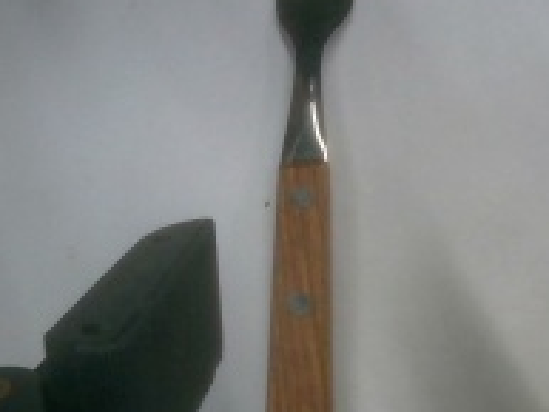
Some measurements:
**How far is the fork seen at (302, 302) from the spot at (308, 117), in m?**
0.055 m

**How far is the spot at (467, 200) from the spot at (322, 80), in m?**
0.055 m

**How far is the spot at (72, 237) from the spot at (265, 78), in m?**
0.071 m

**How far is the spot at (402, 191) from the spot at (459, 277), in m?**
0.028 m

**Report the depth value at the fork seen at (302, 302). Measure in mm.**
148 mm

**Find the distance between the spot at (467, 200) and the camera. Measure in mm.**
160 mm

